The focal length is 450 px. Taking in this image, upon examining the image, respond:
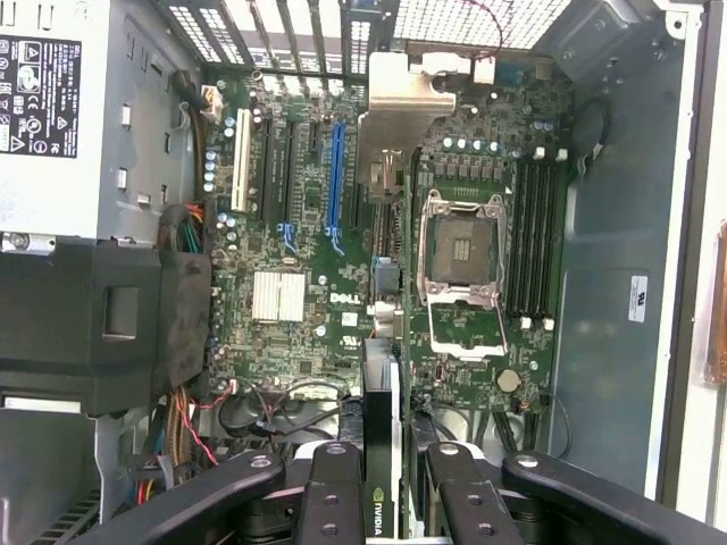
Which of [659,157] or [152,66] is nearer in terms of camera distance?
[659,157]

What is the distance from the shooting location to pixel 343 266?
395 mm

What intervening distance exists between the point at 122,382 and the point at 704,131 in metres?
0.367

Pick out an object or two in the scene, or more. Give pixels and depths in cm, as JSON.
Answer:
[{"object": "gpu", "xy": [379, 454], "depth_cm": 13.1}, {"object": "motherboard", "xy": [262, 375], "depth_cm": 39.7}]

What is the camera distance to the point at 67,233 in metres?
0.246

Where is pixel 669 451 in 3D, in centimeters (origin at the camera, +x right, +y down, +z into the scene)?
(17.7, 10.0, 25.5)

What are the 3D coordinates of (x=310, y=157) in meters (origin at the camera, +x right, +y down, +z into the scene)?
(-0.045, -0.106, 0.392)

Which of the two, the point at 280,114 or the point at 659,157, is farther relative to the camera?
the point at 280,114

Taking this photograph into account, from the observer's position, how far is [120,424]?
28.6cm

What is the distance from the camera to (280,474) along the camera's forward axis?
94 millimetres

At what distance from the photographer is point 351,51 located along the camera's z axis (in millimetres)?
343

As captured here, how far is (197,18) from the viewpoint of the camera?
306mm

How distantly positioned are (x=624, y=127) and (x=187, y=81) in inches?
12.69

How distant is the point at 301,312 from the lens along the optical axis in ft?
1.273

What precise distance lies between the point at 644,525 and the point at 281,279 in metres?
0.336

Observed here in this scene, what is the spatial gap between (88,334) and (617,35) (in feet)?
1.210

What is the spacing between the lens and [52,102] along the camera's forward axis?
0.801 ft

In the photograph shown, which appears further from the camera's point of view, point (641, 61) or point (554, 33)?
point (554, 33)
